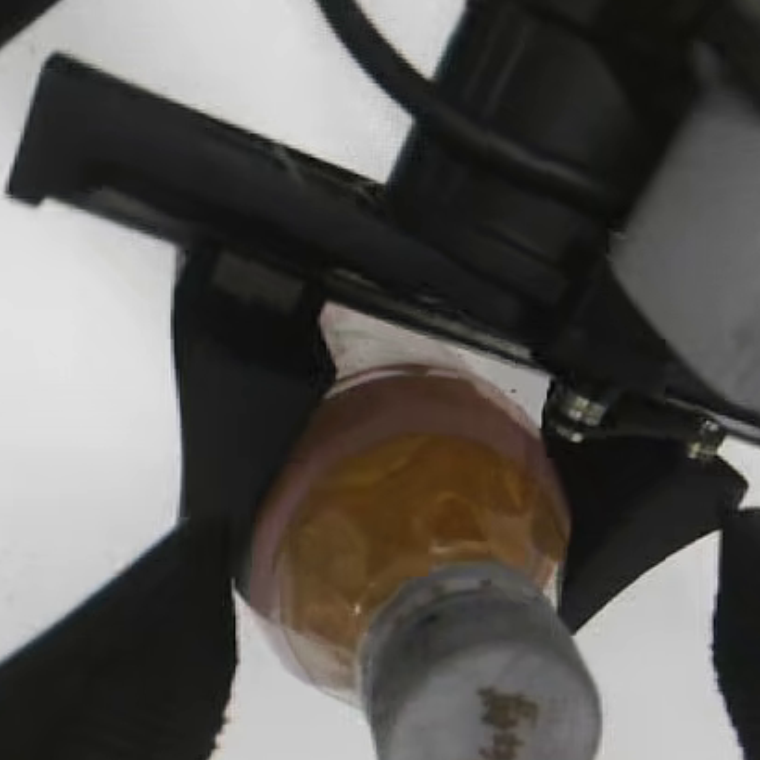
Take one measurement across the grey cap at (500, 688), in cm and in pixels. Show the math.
Physical span ~ 2.7 cm
Edge pixels: (377, 748), (576, 652)
Span in pixels = sqrt((576 - 377)**2 + (748 - 652)**2) = 221 px
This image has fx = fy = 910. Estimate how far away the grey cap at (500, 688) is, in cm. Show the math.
Distance = focal length * physical span / span in pixels = 910 * 2.7 / 221 = 11.1 cm
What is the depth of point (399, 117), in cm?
30.4
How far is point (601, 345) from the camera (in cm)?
12.6
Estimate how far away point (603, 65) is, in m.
0.12
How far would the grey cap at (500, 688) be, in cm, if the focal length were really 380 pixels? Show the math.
Distance = focal length * physical span / span in pixels = 380 * 2.7 / 221 = 4.6 cm
